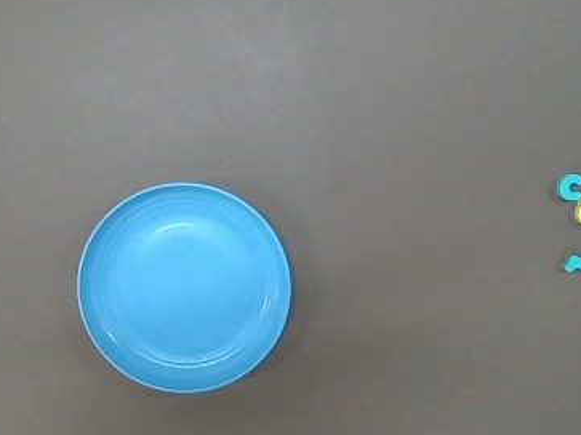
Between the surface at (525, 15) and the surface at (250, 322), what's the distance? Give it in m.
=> 0.379 meters.
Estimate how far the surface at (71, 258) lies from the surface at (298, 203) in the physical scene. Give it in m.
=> 0.224 meters.
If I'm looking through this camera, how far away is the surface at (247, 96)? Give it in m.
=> 0.578 meters.
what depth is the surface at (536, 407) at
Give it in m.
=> 0.631 meters.
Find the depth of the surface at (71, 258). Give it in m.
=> 0.575 meters.
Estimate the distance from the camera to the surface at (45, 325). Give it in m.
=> 0.579 meters.
